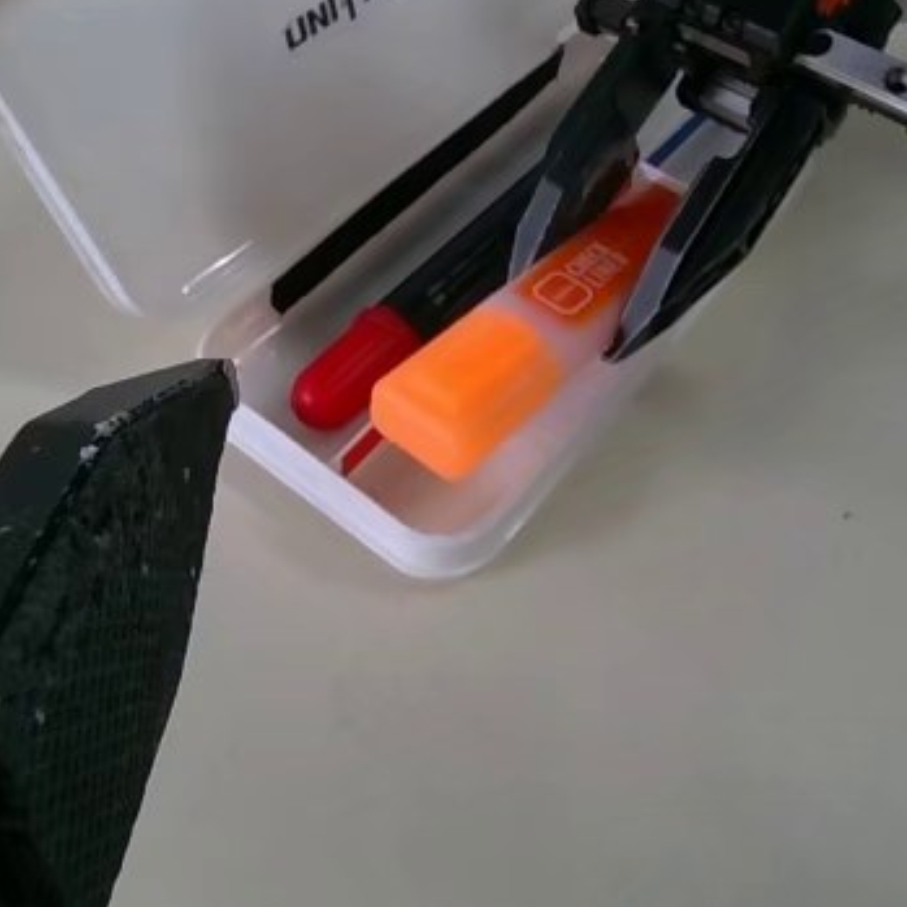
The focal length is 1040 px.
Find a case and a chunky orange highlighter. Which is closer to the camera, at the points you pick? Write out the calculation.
Case: pixel (224, 63), depth ≈ 24.8 cm
Chunky orange highlighter: pixel (497, 367), depth ≈ 21.6 cm
Compare the depths: 21.6 < 24.8
Closer: chunky orange highlighter
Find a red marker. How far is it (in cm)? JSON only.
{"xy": [461, 271], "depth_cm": 26.4}
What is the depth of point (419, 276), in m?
0.263
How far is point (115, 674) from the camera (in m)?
0.072
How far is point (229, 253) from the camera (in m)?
0.255
